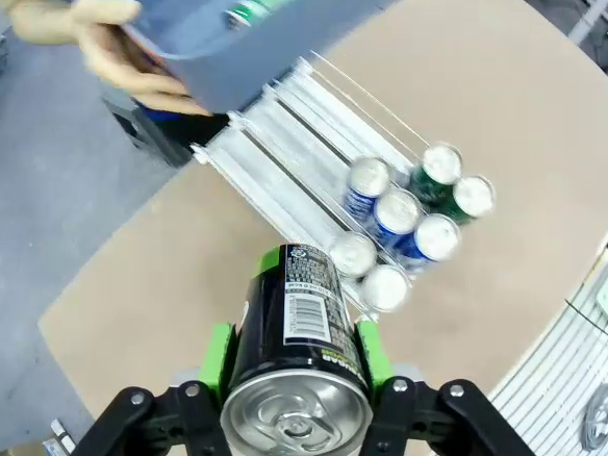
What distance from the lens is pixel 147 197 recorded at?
1.54 metres

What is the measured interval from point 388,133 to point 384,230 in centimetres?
22.7

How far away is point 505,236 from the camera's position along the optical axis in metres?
0.53

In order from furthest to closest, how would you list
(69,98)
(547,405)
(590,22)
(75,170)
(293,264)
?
(69,98) → (75,170) → (590,22) → (547,405) → (293,264)

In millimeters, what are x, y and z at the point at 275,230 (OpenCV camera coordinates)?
(-43, 4, 560)

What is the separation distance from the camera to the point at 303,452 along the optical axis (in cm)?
10.9

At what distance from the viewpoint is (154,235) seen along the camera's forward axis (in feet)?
1.88

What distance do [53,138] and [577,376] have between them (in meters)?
2.32

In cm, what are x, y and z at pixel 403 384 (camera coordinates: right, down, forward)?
(3.0, 4.6, 10.2)

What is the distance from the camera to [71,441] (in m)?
1.30

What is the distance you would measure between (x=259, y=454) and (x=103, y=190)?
1.73 meters

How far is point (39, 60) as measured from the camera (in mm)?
1807

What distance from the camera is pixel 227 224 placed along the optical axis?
56.7cm

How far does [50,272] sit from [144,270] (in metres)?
1.33

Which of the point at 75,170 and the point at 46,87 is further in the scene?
the point at 46,87

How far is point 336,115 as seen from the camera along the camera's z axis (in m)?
0.59

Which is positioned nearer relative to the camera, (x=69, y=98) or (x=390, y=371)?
(x=390, y=371)

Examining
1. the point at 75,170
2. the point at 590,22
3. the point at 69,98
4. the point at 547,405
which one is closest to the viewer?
the point at 547,405

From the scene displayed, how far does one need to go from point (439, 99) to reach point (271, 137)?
293mm

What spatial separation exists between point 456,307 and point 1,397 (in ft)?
6.99

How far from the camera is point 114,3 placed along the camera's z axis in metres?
0.23

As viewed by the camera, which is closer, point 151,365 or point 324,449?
point 324,449

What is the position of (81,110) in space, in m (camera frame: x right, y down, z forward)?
(-1.176, -0.620, 1.679)
